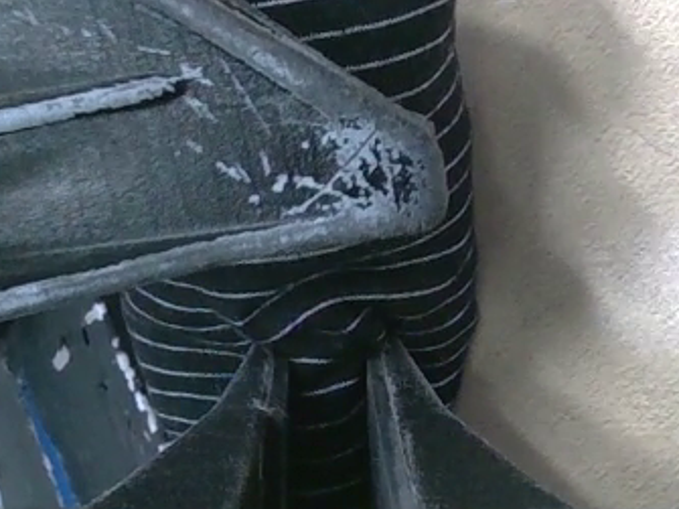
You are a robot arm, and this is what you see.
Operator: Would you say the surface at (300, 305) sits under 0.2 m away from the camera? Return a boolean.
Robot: True
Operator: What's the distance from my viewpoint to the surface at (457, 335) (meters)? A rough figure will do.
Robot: 0.15 m
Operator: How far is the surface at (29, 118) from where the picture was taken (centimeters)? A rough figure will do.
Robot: 11 cm
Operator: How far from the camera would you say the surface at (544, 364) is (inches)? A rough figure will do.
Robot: 6 in
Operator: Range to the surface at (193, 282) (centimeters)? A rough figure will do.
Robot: 14 cm
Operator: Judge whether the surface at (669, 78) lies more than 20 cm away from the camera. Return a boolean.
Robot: False
